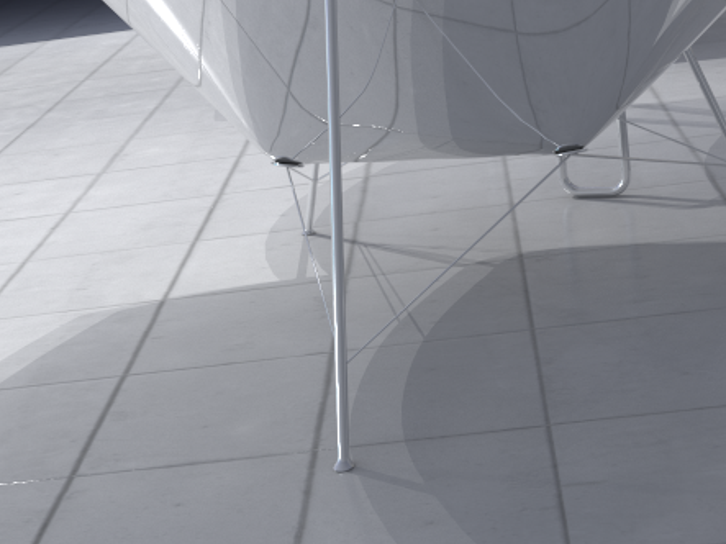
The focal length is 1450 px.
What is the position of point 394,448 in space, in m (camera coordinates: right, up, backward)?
(0.03, -0.17, -1.42)

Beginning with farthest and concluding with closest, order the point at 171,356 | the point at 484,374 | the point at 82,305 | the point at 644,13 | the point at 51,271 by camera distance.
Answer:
the point at 51,271
the point at 82,305
the point at 171,356
the point at 484,374
the point at 644,13

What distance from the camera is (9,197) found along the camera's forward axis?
2.58m

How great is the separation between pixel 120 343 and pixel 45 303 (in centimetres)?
23

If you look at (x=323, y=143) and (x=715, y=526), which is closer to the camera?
(x=715, y=526)

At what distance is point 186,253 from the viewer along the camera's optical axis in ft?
6.95

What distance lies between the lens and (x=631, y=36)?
144cm

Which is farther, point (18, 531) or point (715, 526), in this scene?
point (18, 531)

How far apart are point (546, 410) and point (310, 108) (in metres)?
0.41

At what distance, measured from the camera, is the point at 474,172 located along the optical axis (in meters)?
2.31

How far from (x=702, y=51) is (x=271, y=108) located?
159cm

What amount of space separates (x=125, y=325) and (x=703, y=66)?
143 centimetres

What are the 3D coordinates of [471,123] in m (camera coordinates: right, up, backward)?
(0.11, 0.16, -1.52)

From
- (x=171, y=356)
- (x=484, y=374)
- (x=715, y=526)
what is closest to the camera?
(x=715, y=526)

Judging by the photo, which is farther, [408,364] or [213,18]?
[408,364]

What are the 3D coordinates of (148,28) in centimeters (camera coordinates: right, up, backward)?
(-24, 27, -161)

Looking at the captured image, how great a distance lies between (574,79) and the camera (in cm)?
147

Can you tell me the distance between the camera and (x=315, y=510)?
1319 mm

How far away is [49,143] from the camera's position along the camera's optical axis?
2972mm

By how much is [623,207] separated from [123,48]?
233 centimetres

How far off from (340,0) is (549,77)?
0.75 feet

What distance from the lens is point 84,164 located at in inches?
108

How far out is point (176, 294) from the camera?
1.95 metres
